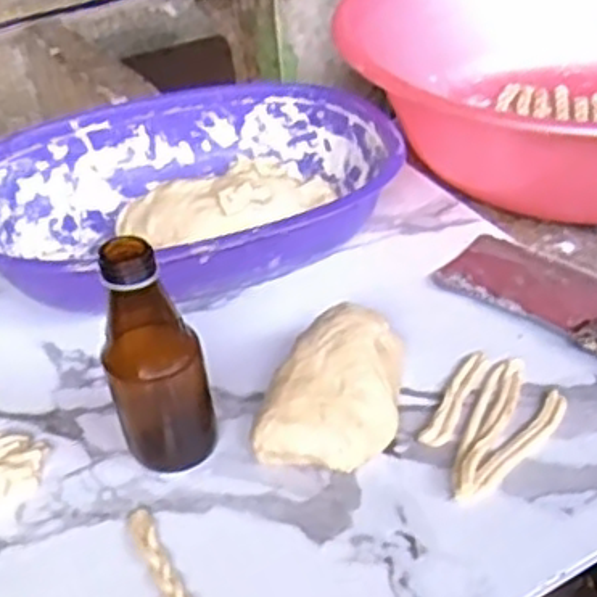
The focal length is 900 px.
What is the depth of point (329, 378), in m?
0.51
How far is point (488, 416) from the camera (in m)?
0.53
